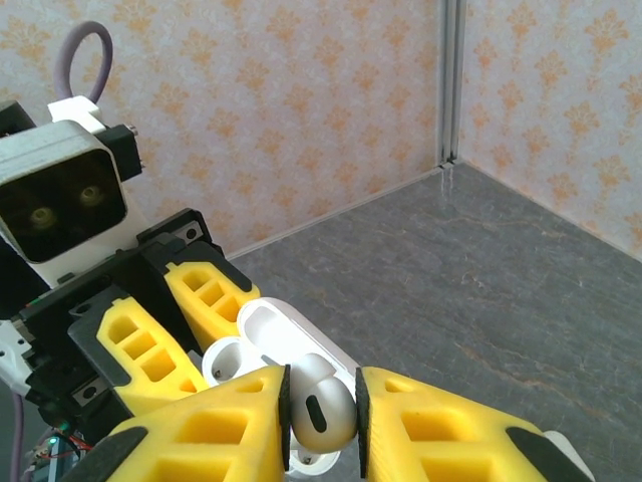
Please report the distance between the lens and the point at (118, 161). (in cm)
16.6

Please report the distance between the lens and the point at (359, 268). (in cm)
66.3

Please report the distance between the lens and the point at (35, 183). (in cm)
13.2

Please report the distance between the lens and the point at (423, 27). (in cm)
75.1

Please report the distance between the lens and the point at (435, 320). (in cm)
55.6

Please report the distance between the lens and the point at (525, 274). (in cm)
59.5

